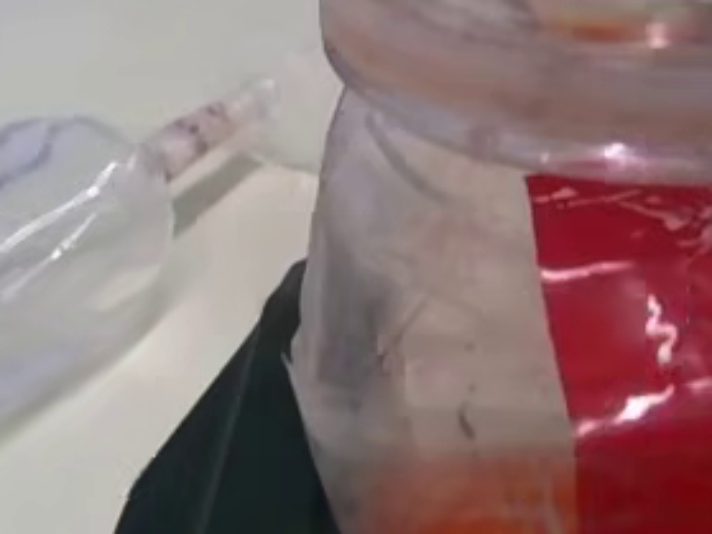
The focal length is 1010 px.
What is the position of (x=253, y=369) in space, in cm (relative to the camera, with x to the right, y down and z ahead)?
(-0.7, 0.7, 7.5)

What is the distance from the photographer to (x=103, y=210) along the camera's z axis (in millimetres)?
297

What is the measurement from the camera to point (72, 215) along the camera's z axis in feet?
0.960

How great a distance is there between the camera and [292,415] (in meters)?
0.071

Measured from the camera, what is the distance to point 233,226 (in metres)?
0.371

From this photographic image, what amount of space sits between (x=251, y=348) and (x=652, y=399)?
0.107 feet

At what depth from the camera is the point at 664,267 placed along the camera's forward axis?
0.194ft

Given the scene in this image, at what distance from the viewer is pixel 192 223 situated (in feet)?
1.228

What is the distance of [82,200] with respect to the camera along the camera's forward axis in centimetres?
29.4

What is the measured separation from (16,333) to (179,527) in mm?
259

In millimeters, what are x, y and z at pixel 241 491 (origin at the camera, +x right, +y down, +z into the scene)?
(-7, 14, 66)

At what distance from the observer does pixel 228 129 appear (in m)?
0.382

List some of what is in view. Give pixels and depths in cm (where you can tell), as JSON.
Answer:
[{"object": "glass", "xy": [1, 261]}, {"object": "bottle", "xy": [623, 404], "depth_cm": 5.7}]
